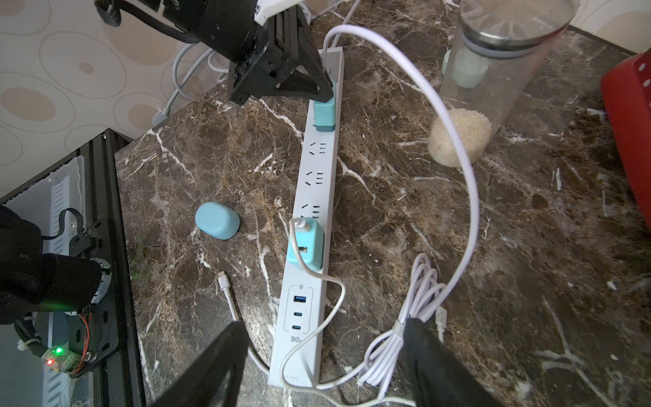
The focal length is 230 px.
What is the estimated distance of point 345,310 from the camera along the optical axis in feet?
0.814

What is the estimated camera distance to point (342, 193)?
30.2cm

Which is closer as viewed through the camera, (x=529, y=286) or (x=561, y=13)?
(x=561, y=13)

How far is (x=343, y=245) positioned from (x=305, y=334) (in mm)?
99

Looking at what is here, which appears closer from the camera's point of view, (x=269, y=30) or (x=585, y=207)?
(x=269, y=30)

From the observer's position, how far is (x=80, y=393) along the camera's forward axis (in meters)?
0.271

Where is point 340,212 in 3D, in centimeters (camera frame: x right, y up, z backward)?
(2.1, -1.2, -29.2)

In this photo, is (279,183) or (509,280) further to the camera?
(279,183)

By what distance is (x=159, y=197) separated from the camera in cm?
37.2

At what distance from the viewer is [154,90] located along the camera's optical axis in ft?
1.542

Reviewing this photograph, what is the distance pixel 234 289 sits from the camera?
0.934ft

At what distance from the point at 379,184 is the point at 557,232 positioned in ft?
0.606

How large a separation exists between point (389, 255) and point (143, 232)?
1.200ft

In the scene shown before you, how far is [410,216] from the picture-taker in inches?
10.66

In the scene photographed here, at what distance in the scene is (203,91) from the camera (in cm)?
48.9

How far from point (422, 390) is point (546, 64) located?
0.425m

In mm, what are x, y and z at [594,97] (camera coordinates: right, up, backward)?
(329, 119, -277)
